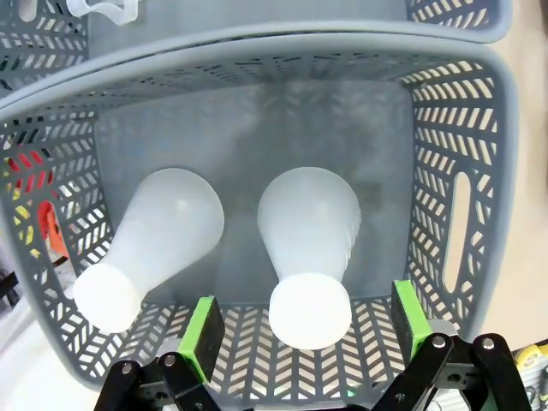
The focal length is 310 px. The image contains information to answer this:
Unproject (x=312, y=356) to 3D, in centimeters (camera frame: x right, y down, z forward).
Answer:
(3.0, 11.7, 23.0)

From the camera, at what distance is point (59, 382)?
823mm

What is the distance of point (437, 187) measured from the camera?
20.4 centimetres

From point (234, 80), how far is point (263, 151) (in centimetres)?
6.8

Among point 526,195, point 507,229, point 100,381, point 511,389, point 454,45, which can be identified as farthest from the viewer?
point 526,195

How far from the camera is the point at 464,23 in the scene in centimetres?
12.9

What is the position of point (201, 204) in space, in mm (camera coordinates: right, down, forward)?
(-57, -5, 235)

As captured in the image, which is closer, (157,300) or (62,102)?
(62,102)

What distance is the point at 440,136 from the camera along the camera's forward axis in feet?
0.622

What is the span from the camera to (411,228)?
0.258 m

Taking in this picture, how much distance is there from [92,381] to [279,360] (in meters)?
0.162

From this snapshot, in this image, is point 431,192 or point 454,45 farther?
point 431,192

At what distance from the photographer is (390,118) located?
0.231 m

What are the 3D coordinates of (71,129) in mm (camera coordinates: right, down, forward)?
(-175, -69, 220)

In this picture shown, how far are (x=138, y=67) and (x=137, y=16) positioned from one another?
14.5cm

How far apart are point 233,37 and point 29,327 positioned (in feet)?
5.076

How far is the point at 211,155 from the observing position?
25.1 centimetres

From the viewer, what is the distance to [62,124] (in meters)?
0.206

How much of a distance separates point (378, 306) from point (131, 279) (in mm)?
222

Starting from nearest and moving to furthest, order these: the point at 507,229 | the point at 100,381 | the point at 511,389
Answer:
the point at 511,389 → the point at 507,229 → the point at 100,381

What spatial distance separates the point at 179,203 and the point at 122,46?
0.150 m

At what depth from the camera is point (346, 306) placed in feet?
0.449

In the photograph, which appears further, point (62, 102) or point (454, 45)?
point (62, 102)
